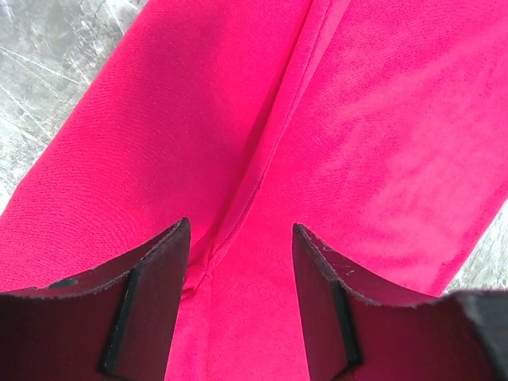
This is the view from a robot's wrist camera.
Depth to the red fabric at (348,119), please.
208 millimetres

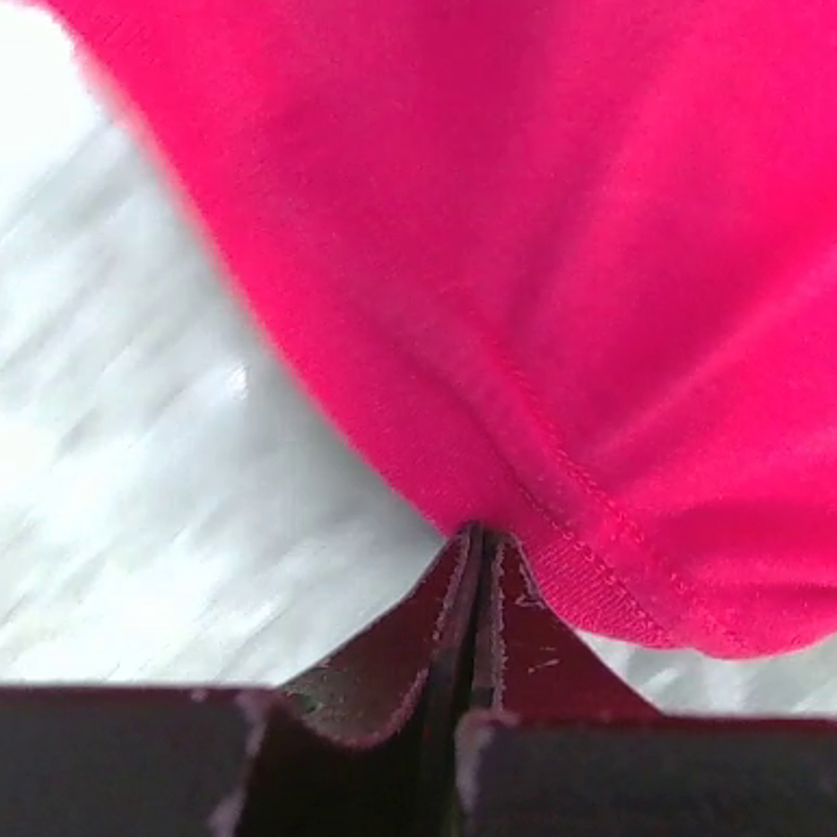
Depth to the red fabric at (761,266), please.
126 millimetres

